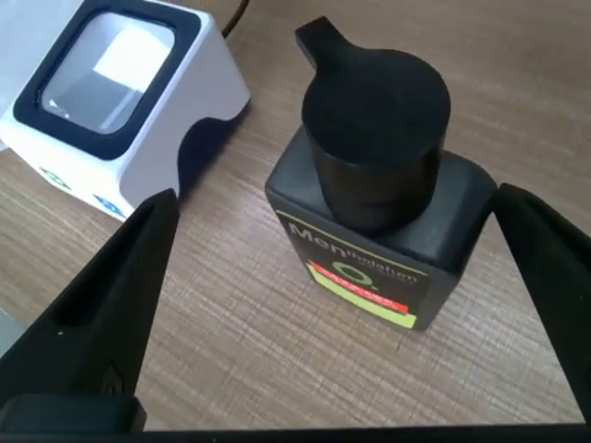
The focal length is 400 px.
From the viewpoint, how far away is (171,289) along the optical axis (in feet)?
0.773

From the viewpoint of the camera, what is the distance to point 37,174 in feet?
0.935

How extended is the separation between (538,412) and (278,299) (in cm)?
13.5

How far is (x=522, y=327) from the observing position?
19.5cm

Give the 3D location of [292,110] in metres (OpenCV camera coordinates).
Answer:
(-0.002, -0.076, 0.272)

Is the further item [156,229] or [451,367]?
[451,367]

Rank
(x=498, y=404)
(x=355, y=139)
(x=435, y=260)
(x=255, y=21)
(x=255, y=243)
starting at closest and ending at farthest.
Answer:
(x=355, y=139)
(x=435, y=260)
(x=498, y=404)
(x=255, y=243)
(x=255, y=21)

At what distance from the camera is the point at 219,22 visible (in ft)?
1.001

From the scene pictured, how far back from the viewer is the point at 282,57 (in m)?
0.289

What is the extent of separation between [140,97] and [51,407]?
0.595 feet

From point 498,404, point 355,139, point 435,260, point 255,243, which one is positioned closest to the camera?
point 355,139

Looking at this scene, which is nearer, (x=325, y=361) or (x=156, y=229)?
(x=156, y=229)

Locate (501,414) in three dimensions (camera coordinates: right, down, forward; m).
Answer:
(0.095, 0.089, 0.182)

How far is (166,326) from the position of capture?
22.7cm

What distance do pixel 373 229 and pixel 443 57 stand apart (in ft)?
0.695

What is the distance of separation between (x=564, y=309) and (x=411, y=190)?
0.043 m

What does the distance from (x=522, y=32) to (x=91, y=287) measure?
30.2cm

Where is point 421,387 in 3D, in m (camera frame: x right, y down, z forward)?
(0.061, 0.080, 0.192)

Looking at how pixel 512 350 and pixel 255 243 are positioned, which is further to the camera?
pixel 255 243

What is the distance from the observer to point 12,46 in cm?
22.3

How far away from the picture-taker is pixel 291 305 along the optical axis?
0.723ft

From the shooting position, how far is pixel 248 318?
0.222 metres

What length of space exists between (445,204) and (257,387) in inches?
5.68
